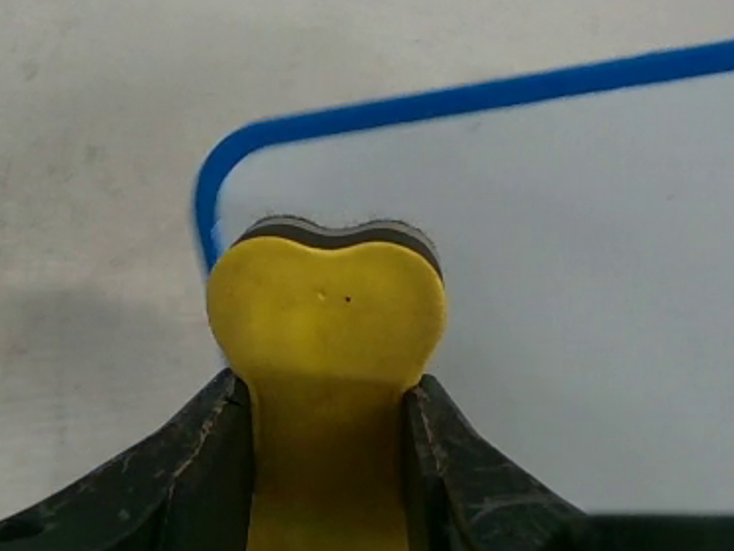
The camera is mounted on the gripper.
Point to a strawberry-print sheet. not in view
the depth at the spot at pixel [40, 548]? Use centimeters. Roughly is fine. 7
